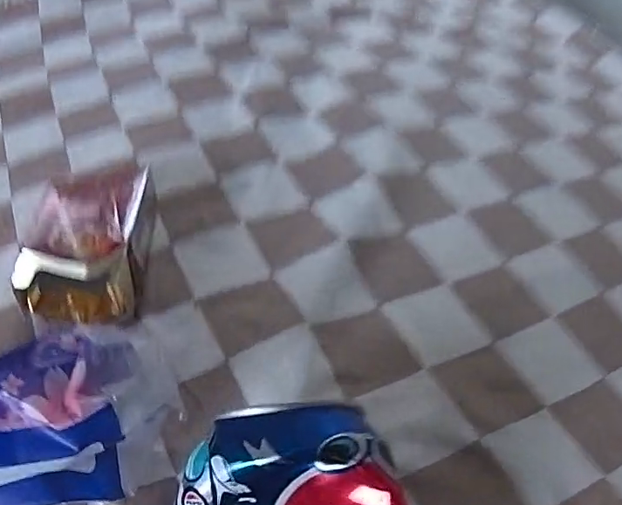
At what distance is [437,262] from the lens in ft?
1.041

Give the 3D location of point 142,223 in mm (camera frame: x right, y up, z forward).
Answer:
(-80, 16, 304)

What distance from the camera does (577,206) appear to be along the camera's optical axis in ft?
1.189

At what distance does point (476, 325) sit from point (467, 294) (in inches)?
0.78

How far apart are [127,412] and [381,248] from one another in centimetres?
15.9

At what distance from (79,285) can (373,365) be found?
131mm

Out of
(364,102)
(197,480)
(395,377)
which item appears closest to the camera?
(197,480)

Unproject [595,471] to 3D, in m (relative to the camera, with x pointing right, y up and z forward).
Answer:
(0.116, -0.086, 0.237)

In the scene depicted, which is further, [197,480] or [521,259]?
[521,259]

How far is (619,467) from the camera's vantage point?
238 mm

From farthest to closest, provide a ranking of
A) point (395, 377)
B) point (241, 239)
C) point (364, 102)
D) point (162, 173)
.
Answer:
point (364, 102), point (162, 173), point (241, 239), point (395, 377)

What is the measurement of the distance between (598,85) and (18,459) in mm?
482

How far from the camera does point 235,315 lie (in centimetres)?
28.6

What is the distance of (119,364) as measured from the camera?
0.687ft

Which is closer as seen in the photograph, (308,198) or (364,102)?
(308,198)

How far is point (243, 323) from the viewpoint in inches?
11.13

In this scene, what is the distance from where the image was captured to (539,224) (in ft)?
1.134

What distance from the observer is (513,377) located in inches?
10.60

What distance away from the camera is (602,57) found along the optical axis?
1.707 ft

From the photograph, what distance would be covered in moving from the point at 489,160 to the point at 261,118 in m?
0.142

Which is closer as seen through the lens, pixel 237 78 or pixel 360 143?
pixel 360 143

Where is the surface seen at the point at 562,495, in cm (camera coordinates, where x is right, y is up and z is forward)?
(9.9, -9.3, 22.8)

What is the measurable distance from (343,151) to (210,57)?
14.8 cm
